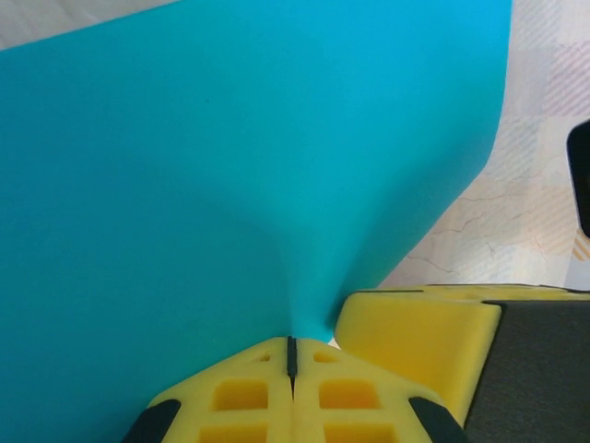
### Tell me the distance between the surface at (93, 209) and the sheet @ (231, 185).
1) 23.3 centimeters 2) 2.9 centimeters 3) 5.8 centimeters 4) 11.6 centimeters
2

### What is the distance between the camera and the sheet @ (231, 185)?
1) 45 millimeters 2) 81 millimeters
2

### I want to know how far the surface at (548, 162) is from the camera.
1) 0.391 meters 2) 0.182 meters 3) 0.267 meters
3

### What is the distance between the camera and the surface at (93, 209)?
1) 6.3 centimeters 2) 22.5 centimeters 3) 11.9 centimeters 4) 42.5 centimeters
1

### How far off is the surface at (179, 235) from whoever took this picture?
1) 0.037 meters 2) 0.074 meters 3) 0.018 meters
2

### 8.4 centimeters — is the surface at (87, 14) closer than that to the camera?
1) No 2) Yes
2

